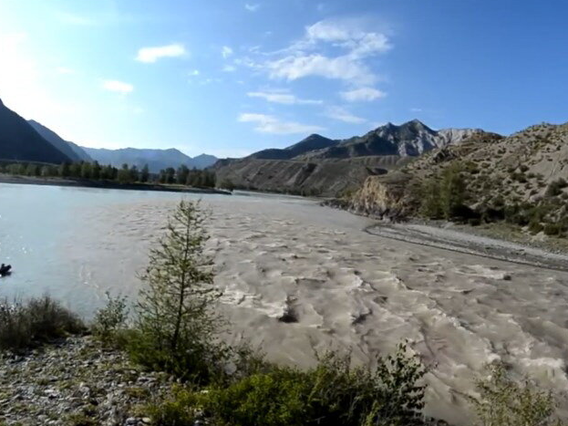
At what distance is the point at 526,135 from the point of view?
67904 mm

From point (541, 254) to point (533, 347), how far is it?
19.2 meters

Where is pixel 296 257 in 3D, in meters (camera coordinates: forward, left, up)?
(25.63, -0.65, -2.31)

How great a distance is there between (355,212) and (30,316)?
6714 cm

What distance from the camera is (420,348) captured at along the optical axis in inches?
506

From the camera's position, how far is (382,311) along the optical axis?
16252mm

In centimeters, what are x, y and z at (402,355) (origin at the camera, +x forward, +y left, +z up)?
(760, -179, -216)

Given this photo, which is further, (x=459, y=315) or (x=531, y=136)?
(x=531, y=136)

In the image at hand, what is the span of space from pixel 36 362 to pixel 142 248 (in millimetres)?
18705

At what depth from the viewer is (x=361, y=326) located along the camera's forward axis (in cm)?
1466

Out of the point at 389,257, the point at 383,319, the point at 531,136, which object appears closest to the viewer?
the point at 383,319

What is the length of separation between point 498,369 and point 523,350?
7.38 m

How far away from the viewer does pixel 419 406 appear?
7653 mm

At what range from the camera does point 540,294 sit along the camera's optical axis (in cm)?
1998

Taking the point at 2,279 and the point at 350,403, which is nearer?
the point at 350,403

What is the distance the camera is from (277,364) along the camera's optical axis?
992 centimetres

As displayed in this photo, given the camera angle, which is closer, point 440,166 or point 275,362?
point 275,362

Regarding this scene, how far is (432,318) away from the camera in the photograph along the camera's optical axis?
51.3ft

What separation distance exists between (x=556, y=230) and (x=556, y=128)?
36.0 meters

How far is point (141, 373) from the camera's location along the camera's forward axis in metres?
8.43

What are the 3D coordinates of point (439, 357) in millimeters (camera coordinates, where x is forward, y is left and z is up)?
(12479, -3861, -3577)

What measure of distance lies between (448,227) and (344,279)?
2920 centimetres

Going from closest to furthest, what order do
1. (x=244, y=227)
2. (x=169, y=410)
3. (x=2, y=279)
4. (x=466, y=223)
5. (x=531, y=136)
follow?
(x=169, y=410) < (x=2, y=279) < (x=244, y=227) < (x=466, y=223) < (x=531, y=136)
